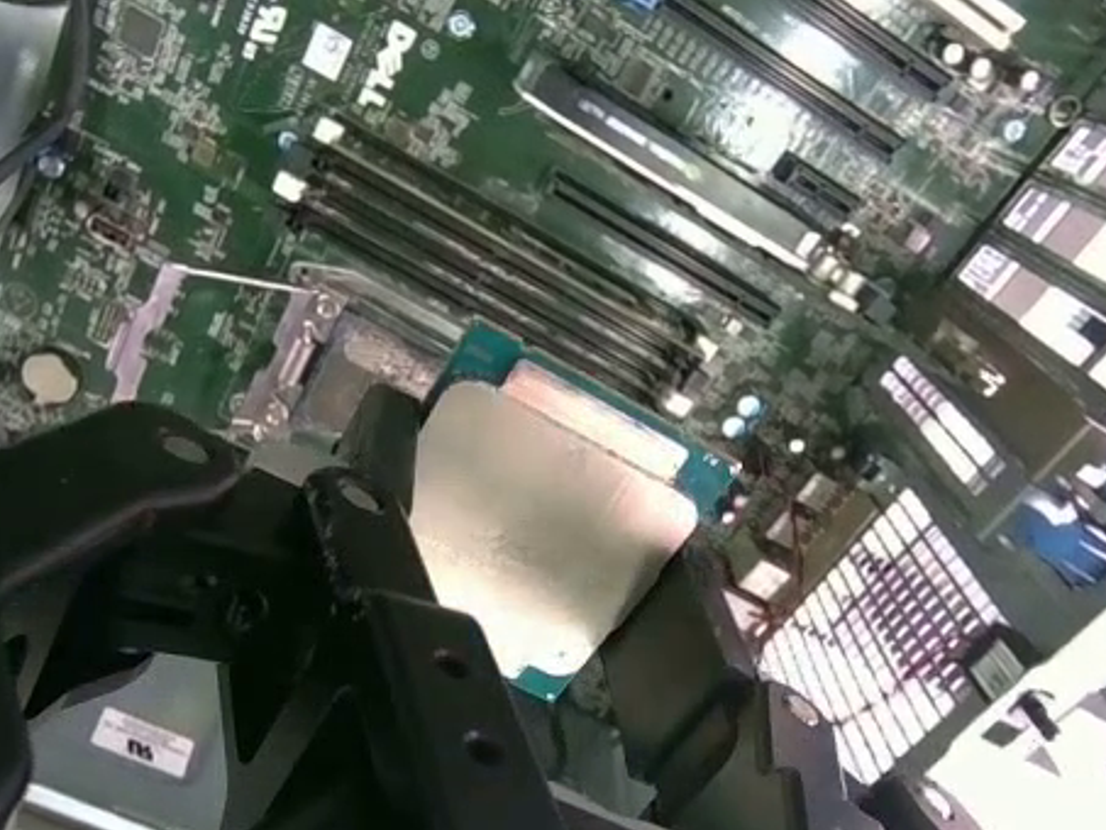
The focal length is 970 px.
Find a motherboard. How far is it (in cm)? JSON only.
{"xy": [699, 186], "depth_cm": 24.8}
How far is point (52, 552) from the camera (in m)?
0.081
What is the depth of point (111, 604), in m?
0.099
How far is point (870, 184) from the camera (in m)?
0.311
